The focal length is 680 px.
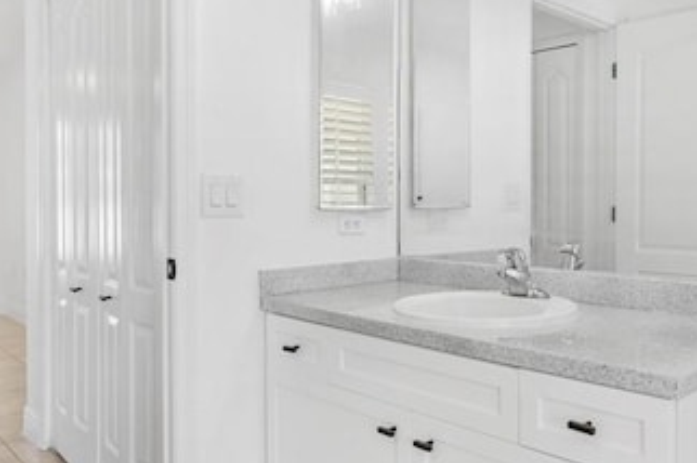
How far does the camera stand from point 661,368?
1.13m

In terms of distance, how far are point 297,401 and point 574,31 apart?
1.33 meters

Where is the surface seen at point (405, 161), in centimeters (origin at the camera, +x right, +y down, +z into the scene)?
(21, -25, 242)

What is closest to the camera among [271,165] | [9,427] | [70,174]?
[271,165]

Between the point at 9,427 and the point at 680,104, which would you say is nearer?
the point at 680,104

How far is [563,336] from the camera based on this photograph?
143 centimetres

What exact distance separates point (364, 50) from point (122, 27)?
0.82 metres

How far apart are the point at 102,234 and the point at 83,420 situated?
0.80m

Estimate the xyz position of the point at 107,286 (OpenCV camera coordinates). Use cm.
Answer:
(-85, 20, 257)

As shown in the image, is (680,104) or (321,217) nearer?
(680,104)

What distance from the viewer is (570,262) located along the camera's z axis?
6.39 feet

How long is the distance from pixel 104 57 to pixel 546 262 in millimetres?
1712

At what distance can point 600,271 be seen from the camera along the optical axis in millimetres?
1859

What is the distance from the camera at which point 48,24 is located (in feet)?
10.4

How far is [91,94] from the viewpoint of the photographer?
2.69 m

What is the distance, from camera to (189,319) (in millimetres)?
1954

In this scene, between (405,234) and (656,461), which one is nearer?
(656,461)

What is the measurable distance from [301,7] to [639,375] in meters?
1.55

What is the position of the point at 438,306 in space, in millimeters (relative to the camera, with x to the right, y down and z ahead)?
(259, 210, 1902)

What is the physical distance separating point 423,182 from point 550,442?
1.26 m

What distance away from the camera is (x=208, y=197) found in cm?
197

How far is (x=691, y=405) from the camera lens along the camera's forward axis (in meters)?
1.13

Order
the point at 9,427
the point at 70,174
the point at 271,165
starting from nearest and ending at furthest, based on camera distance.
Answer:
the point at 271,165 → the point at 70,174 → the point at 9,427
